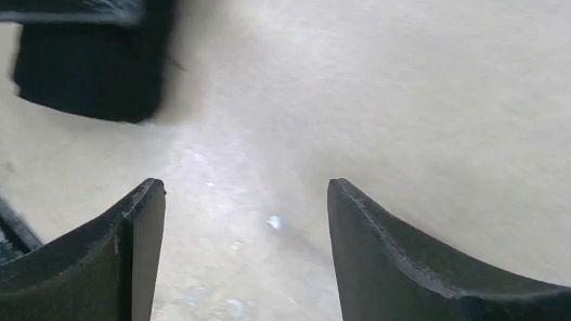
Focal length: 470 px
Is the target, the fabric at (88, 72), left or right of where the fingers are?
Left
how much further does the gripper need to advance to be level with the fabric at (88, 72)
6.1 cm
